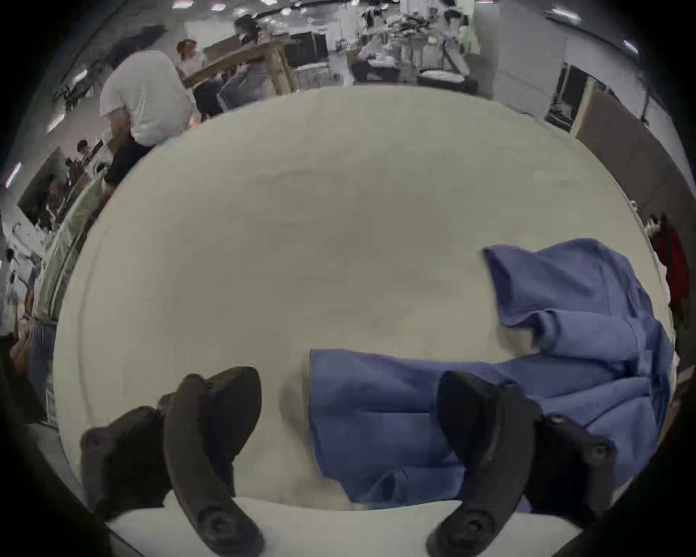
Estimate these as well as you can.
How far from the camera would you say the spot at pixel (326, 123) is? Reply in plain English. That's 10.9 in.
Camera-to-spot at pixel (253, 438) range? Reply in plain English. Depth: 3.8 in.
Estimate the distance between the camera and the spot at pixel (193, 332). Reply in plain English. Close to 5.2 in.
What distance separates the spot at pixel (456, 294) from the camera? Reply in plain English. 5.2 in.
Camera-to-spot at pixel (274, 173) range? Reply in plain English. Somewhere near 8.4 in.
